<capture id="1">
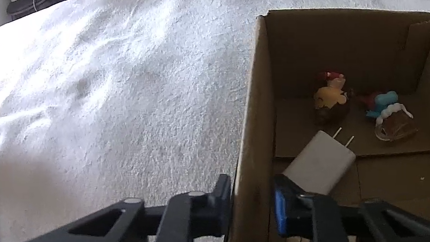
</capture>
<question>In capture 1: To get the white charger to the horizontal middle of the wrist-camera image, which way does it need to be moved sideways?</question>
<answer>left</answer>
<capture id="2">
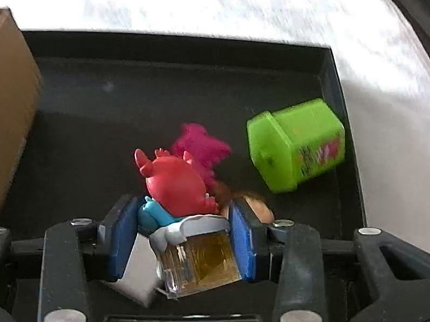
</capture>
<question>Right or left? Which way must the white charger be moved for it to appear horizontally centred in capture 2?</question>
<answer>right</answer>
